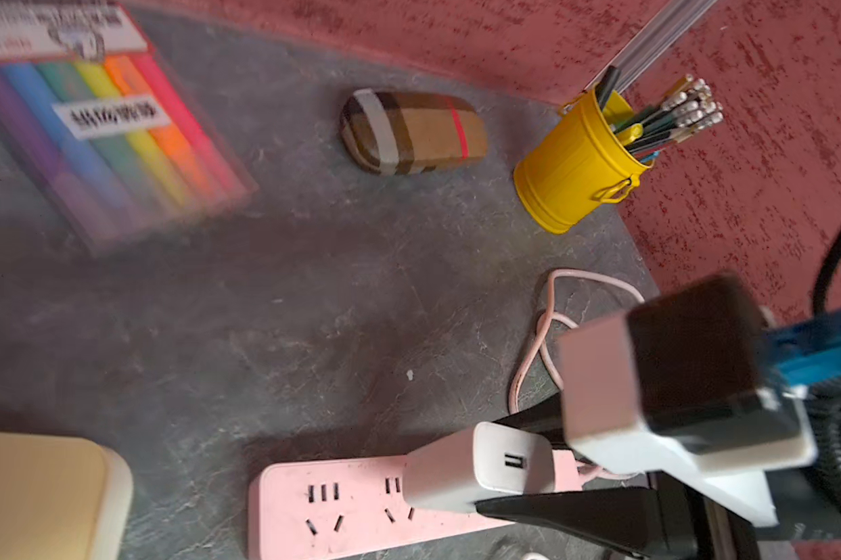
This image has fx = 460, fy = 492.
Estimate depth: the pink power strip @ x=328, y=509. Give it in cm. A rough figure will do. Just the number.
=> 22
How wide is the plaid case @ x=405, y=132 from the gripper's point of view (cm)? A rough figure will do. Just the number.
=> 6
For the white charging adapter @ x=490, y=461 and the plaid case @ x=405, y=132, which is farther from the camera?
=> plaid case
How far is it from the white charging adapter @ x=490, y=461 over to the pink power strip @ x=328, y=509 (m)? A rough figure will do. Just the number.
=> 0.09
